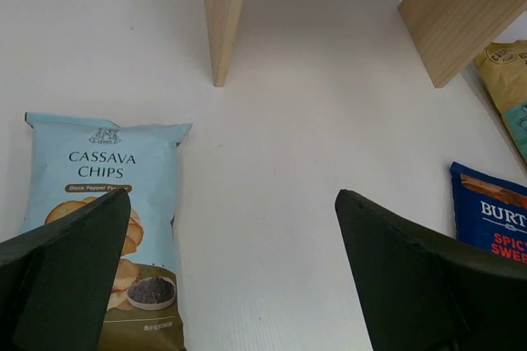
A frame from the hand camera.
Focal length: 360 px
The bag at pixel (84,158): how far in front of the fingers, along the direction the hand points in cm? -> about 14.5 cm
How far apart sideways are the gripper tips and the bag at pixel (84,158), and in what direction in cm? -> left 15.6 cm
